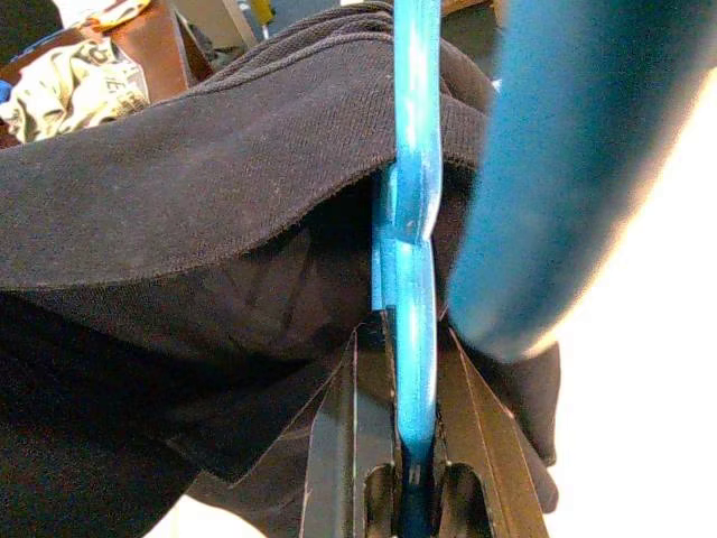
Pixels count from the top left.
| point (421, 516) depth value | 6.8cm |
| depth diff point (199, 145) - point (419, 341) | 3.7cm |
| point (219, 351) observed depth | 14.2cm |
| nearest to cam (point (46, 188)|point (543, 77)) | point (543, 77) |
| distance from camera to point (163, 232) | 8.4cm |
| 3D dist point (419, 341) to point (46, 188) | 9.3cm |
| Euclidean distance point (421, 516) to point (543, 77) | 6.6cm |
